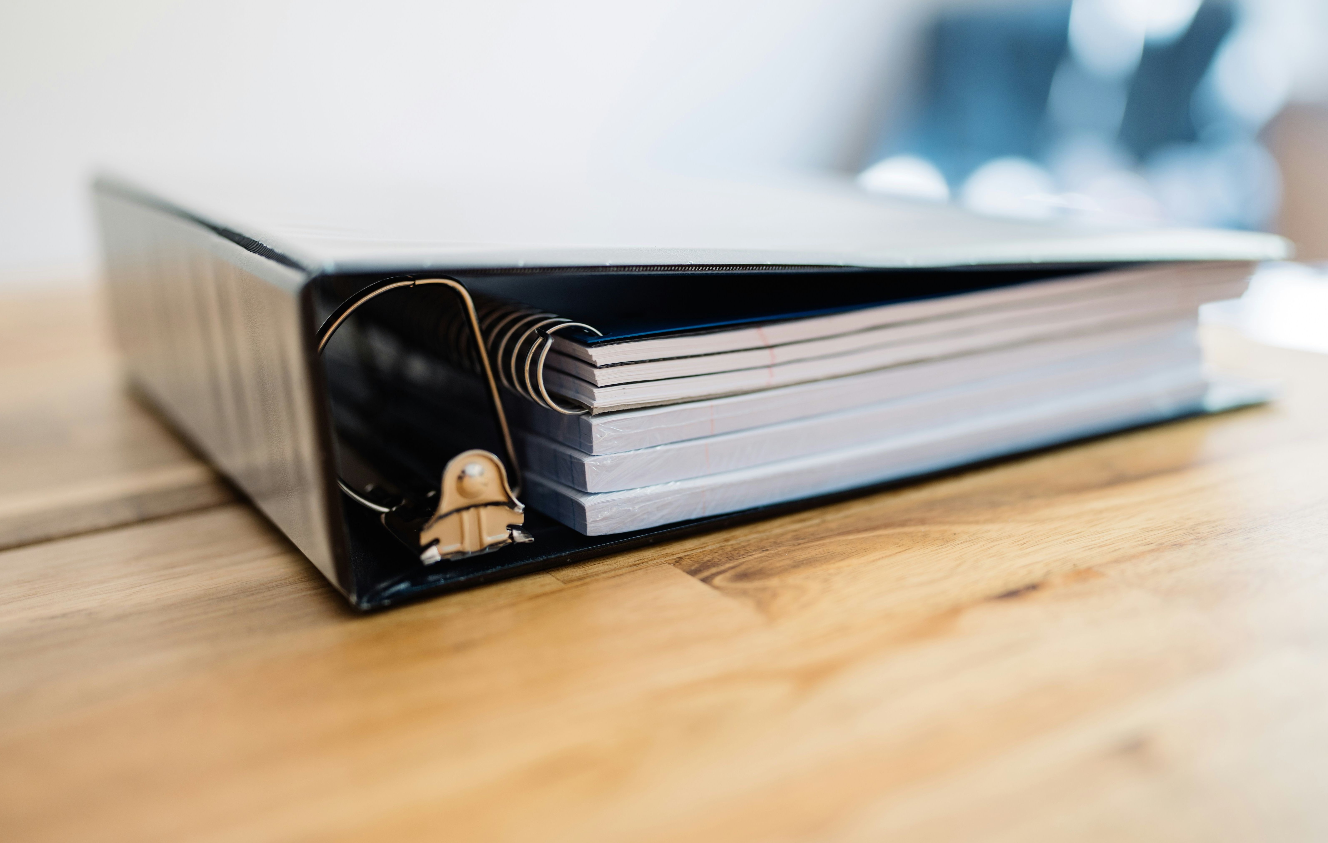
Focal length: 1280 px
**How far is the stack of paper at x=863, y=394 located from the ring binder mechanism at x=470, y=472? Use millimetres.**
116

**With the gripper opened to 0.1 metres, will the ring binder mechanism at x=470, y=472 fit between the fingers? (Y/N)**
Y

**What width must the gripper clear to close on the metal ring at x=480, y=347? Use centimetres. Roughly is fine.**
5

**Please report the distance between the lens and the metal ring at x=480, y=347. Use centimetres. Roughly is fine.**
31

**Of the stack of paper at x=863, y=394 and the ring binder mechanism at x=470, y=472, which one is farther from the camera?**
stack of paper

